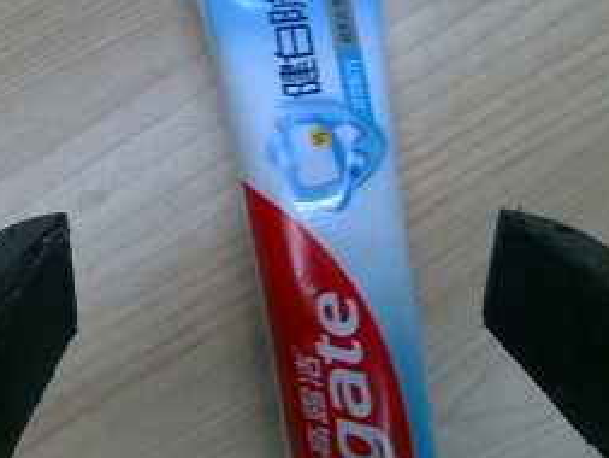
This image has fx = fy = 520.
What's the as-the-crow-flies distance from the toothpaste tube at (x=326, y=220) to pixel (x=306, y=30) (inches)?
2.1 inches or so.
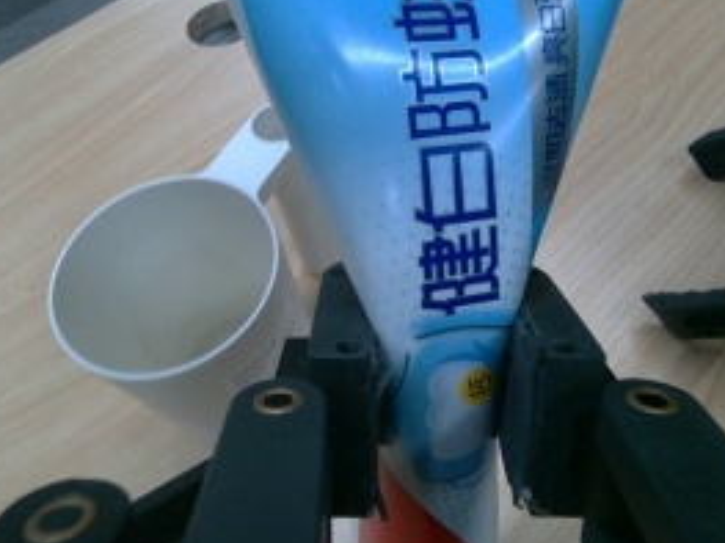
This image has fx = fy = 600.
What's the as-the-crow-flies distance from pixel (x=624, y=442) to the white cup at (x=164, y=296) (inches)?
8.0 inches or so.
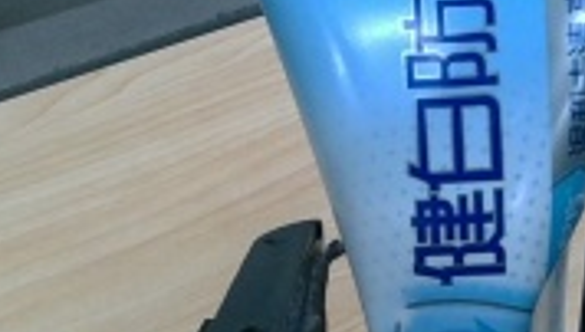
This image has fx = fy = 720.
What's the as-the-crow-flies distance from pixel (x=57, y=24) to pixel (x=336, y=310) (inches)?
61.3 inches or so.
